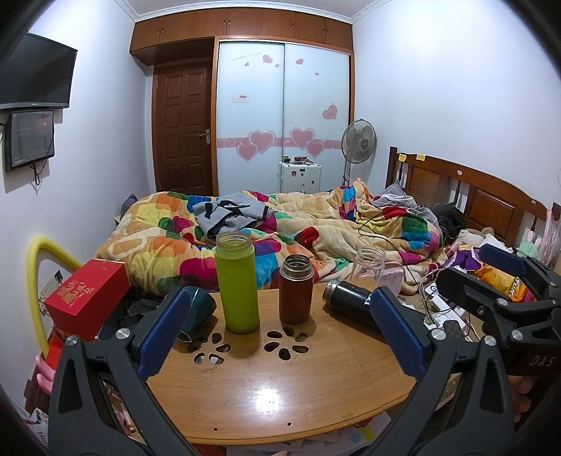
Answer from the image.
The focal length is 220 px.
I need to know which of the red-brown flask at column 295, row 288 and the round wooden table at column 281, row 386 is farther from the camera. the red-brown flask
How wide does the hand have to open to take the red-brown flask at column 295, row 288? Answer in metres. 0.058 m
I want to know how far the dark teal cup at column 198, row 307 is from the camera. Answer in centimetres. 33.6 cm
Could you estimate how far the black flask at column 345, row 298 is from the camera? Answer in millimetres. 378 mm
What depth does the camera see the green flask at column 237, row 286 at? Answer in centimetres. 31.6 cm
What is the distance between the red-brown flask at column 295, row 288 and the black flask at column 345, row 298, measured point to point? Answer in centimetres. 10.8 cm
